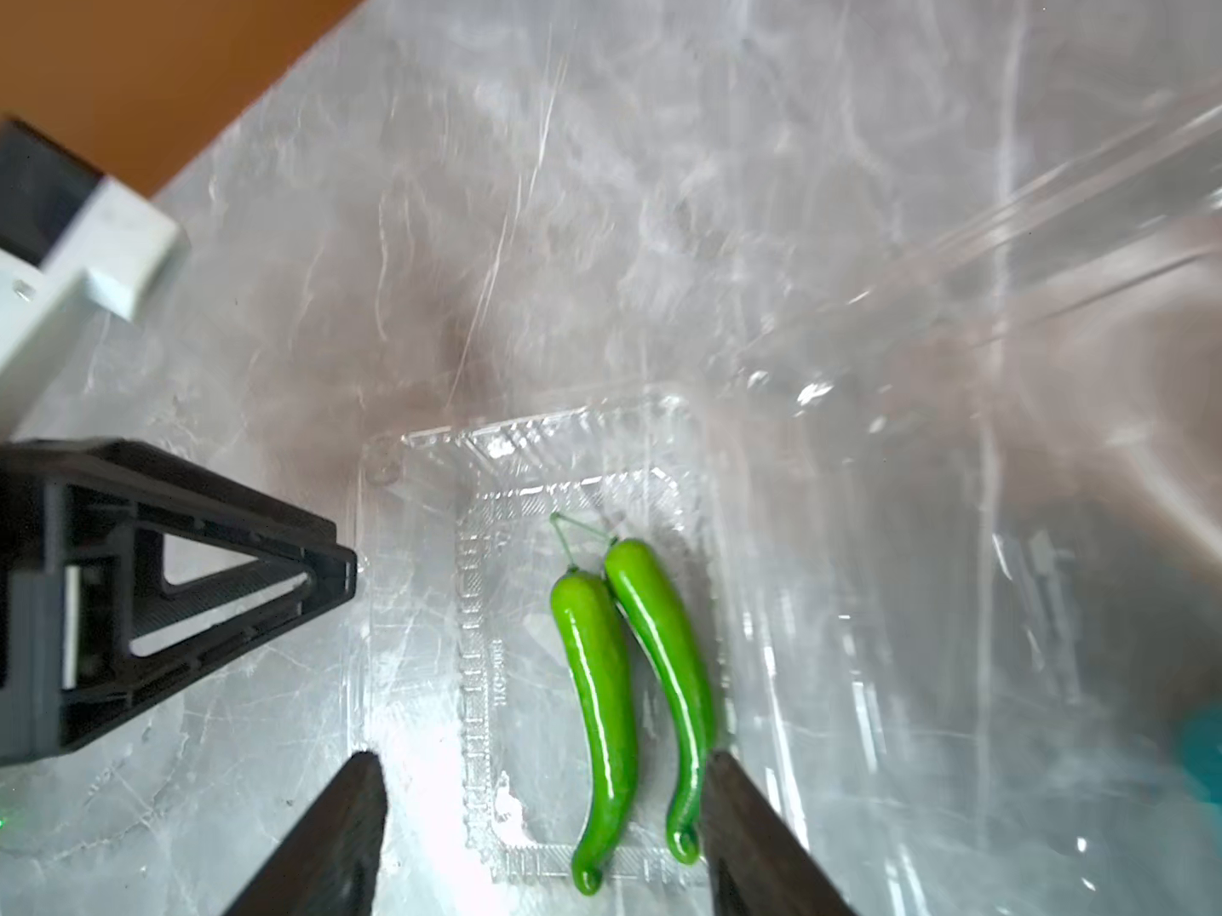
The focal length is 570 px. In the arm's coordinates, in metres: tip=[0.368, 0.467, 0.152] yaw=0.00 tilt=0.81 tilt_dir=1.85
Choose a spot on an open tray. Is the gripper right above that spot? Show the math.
Open tray: at (411, 611)
Going straight down, the gripper lands at: (636, 718)
Gap right in the picture ≈ -0.099 m
Gap up in the picture ≈ 0.037 m
Picture right, in the arm's axes = (cos(yaw), sin(yaw)) = (cos(0.00), sin(0.00)) = (1.000, 0.000)
Picture up, in the arm's axes = (-sin(yaw), cos(yaw)) = (0.000, 1.000)
Move = gap right * picture right + gap up * picture up = -0.099 * (1.000, 0.000) + 0.037 * (0.000, 1.000) = (-0.099, 0.037) m
New position = tip + move = (0.368, 0.467) + (-0.099, 0.037) = (0.269, 0.504) m
Length of the move = sqrt((-0.099)^2 + 0.037^2) = 0.106 m
Lined up (within 0.02 m)? 0.106 >= 0.02, so no
